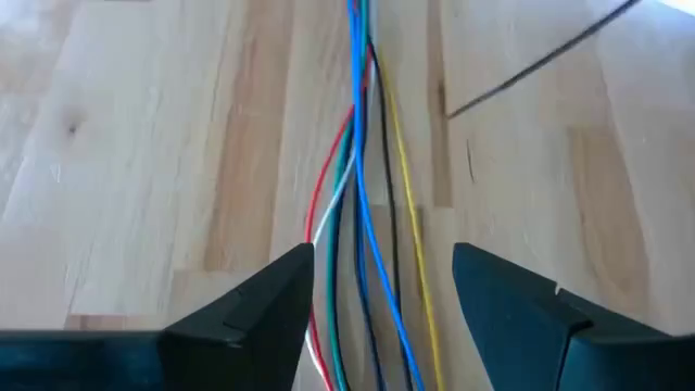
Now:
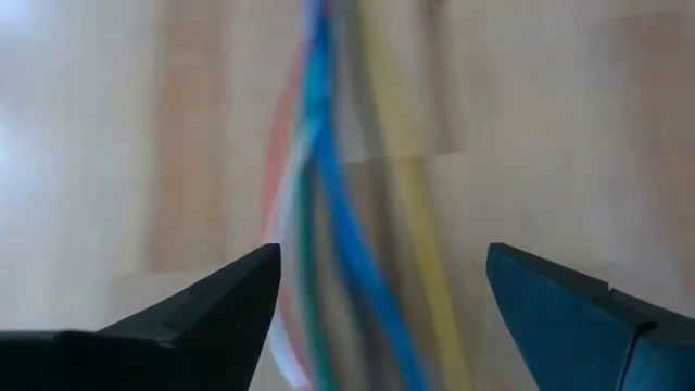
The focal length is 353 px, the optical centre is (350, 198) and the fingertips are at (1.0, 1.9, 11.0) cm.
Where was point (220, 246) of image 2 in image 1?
[263, 255]
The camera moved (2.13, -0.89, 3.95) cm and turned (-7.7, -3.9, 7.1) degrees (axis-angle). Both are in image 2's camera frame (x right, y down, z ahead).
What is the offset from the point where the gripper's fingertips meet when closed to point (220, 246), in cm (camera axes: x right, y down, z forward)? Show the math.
Match in image 1: (263, 255)
Lens distortion: small
With the camera's turn undone = (263, 255) rotated by (7.7, 3.9, -7.1) degrees = (294, 215)
Parallax in x = 294 - 220 = 74 px
Pixels from centre = 294 - 350 = -56 px
Depth = (focal length × move right - pixels from centre × move ahead) / parallax = (353 × 2.13 - (-56) × 3.95) / 74 = (751.89 - (-221.2)) / 74 = 973.09 / 74 = 13.1 cm
Right of the camera = (x - centre x) × depth / focal length = (220 - 350) × 13.1 / 353 = -4.8 cm
Down from the camera = (y - centre y) × depth / focal length = (246 - 198) × 13.1 / 353 = 1.8 cm
Offset = (right, down, depth) - fingertips = (-4.8, 1.8, 13.1) - (1.0, 1.9, 11.0) = (-5.8, -0.1, 2.1) cm
Would closing now pinch that exact spot? no
